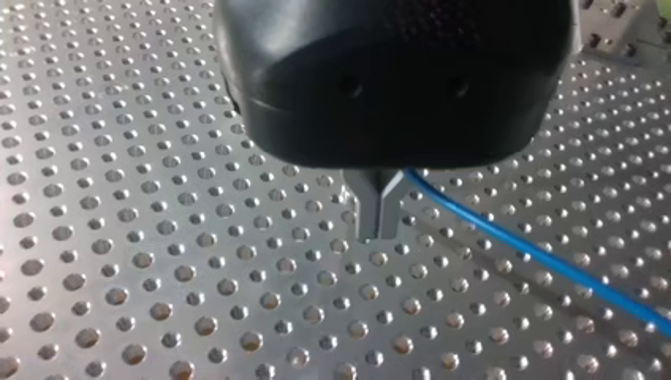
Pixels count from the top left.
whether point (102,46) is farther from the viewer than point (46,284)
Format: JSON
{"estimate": true}
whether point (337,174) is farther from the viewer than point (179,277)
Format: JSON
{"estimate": true}
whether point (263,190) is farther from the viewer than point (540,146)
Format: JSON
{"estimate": false}
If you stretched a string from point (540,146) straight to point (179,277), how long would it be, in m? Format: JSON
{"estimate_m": 0.231}
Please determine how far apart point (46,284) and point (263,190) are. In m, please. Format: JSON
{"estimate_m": 0.105}
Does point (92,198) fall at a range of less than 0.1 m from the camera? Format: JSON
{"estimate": false}
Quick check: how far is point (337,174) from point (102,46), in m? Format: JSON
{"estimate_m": 0.185}
